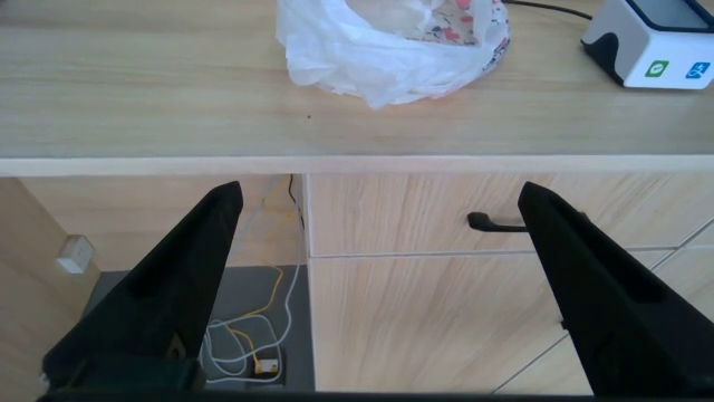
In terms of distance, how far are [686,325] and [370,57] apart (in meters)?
0.250

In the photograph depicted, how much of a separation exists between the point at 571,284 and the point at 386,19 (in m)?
0.443

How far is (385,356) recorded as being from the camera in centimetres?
66.4

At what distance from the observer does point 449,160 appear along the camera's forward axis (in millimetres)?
305

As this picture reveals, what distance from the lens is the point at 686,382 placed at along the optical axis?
0.064m

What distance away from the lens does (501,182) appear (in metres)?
0.332

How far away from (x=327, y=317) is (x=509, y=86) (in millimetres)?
367

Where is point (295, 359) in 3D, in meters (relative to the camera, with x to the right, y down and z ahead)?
(-0.182, 0.457, 1.094)

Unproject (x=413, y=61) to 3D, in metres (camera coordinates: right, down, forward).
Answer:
(0.044, -0.111, 0.281)

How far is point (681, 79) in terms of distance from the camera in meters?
0.388

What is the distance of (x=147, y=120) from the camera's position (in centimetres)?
31.0

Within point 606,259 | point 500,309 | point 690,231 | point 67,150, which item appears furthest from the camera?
point 500,309

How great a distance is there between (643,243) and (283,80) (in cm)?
44.1

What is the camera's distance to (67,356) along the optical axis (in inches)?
2.50

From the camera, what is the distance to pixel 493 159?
1.009 ft

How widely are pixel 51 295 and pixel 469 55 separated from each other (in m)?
1.236

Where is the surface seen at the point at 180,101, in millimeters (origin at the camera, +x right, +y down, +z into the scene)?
(-159, -95, 331)

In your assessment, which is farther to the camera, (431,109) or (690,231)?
(690,231)

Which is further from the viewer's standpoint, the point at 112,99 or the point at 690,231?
the point at 690,231

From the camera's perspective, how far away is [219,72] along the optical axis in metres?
0.369

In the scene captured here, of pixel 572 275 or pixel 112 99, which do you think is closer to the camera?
pixel 572 275

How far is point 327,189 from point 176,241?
0.782 ft

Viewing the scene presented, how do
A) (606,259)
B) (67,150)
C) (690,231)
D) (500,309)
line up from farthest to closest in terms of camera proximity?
(500,309)
(690,231)
(67,150)
(606,259)
